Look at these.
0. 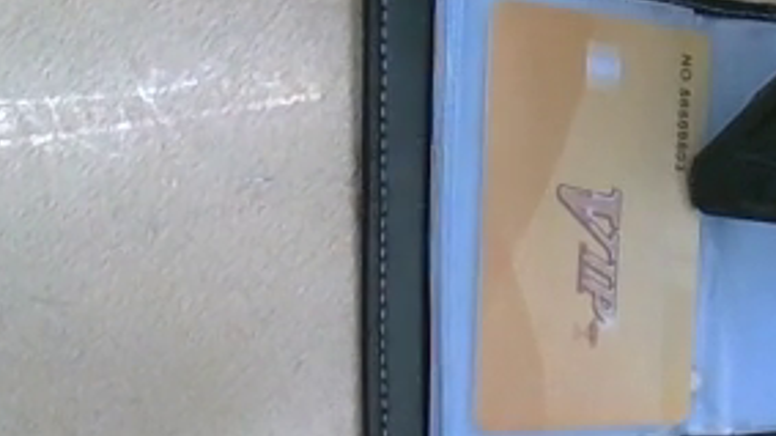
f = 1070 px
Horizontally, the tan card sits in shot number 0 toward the right.
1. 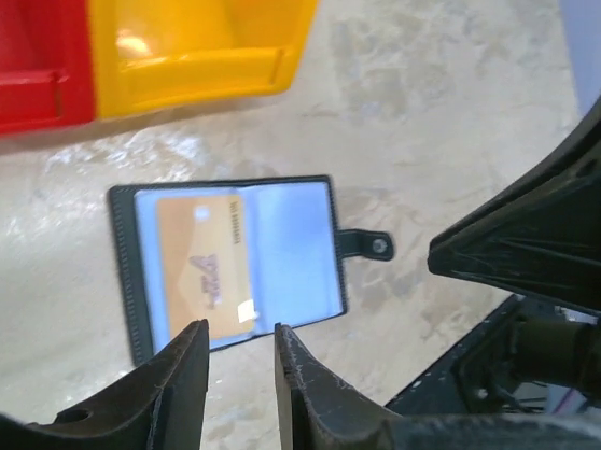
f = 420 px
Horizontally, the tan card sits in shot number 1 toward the left.
